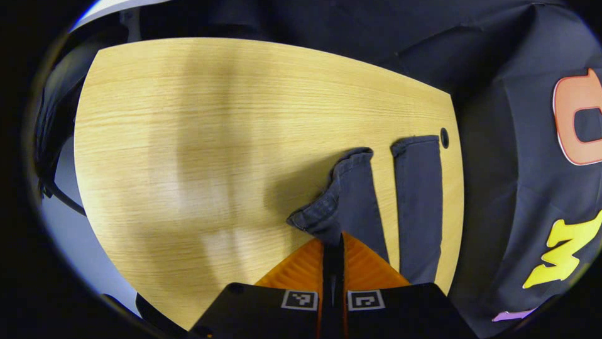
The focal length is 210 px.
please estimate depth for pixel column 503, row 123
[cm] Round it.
31 centimetres.
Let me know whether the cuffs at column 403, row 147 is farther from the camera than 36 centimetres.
Nope.
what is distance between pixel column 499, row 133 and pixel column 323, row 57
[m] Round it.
0.50 metres.
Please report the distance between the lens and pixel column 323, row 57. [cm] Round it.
21 centimetres.
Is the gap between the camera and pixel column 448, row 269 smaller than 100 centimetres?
Yep.
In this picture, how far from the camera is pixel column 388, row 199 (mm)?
253 millimetres.
